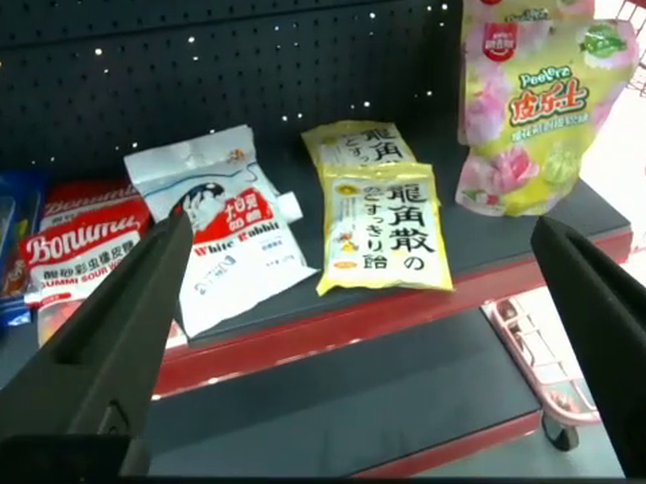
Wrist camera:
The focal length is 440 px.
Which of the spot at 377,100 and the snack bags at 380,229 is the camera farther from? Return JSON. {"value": "spot at 377,100"}
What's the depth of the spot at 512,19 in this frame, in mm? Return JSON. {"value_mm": 525}
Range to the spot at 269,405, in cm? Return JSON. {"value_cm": 74.7}
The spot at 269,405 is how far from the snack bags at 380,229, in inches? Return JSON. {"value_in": 17.1}
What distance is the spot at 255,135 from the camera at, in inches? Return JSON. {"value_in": 23.4}
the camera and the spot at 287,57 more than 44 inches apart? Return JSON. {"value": false}
